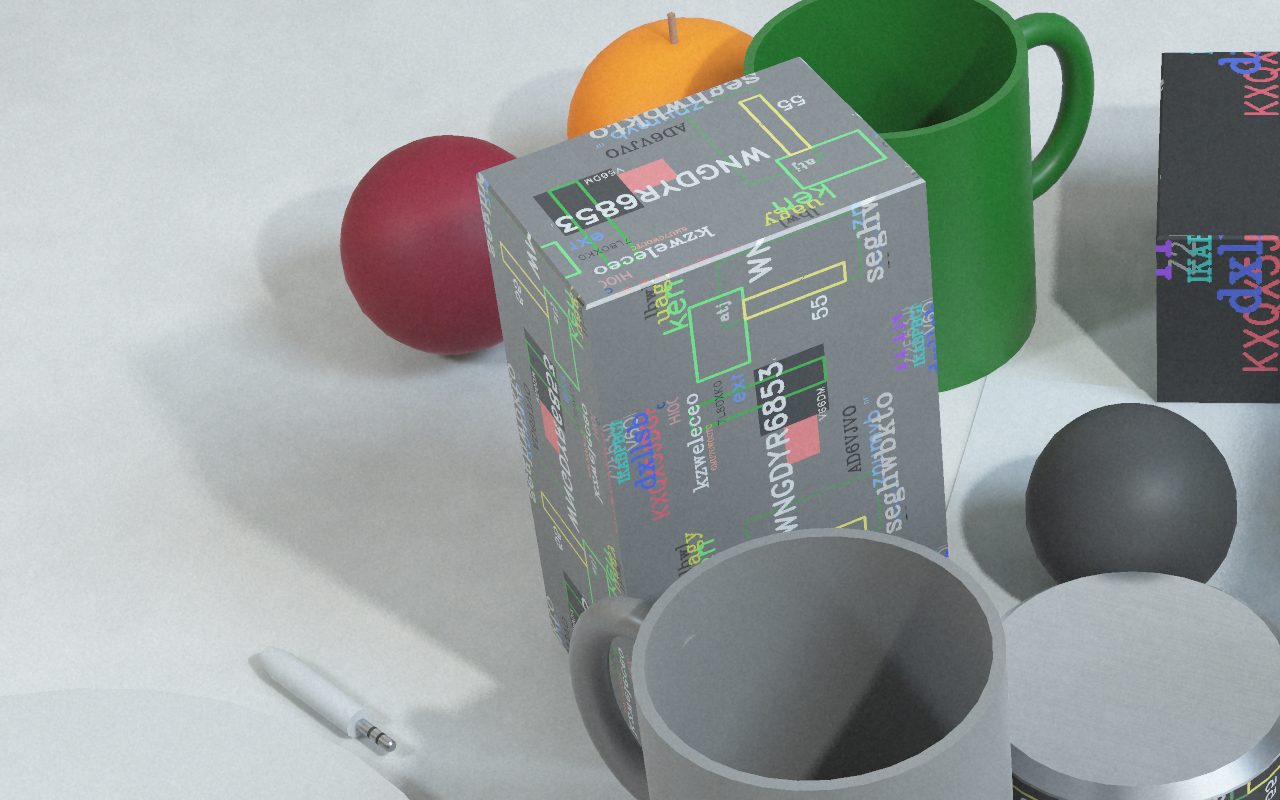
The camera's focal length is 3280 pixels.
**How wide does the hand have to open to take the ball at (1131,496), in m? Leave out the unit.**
0.055

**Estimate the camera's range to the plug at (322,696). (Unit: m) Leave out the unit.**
0.894

